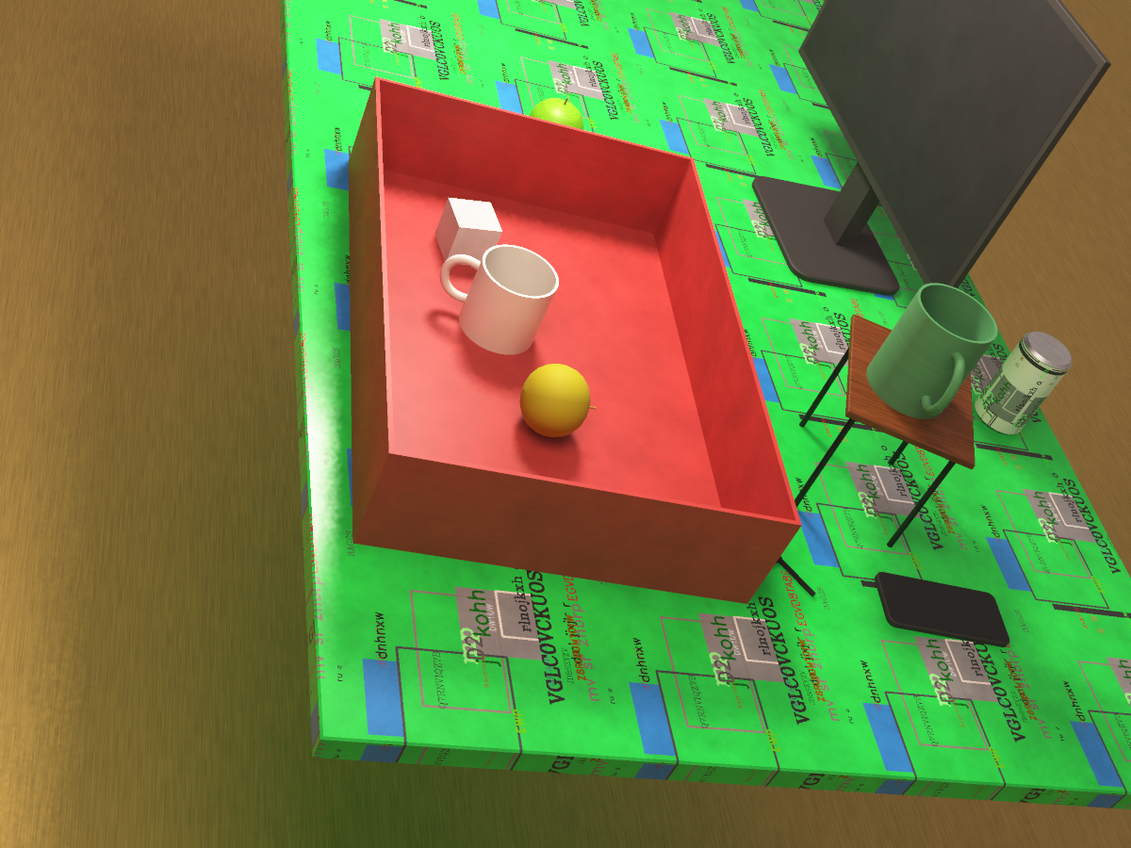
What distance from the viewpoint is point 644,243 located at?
1.872 metres

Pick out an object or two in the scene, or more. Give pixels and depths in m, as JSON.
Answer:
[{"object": "cube", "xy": [467, 228], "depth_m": 1.668}, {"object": "hex key", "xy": [795, 577], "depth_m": 1.528}]

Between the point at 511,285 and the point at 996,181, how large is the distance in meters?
0.568

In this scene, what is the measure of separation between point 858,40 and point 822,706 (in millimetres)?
998

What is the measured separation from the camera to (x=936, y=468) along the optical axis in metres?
1.757

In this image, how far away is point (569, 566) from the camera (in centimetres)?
140.9

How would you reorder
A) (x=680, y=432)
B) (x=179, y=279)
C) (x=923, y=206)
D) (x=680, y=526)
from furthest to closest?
(x=179, y=279)
(x=923, y=206)
(x=680, y=432)
(x=680, y=526)

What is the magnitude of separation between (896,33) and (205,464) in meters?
1.200

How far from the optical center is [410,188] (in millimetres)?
1775

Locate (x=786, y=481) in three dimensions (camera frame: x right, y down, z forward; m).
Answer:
(0.213, 0.055, 1.443)

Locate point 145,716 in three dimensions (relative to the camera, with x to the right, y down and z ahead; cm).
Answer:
(-55.2, 38.5, 196.6)

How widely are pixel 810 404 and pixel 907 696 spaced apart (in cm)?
41.4

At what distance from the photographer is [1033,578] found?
1.675m

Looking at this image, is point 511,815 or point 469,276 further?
point 511,815

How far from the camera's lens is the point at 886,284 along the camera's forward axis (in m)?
2.000

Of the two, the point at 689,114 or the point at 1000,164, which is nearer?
the point at 1000,164

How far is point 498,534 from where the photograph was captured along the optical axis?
4.481 feet

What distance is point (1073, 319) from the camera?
3.647m
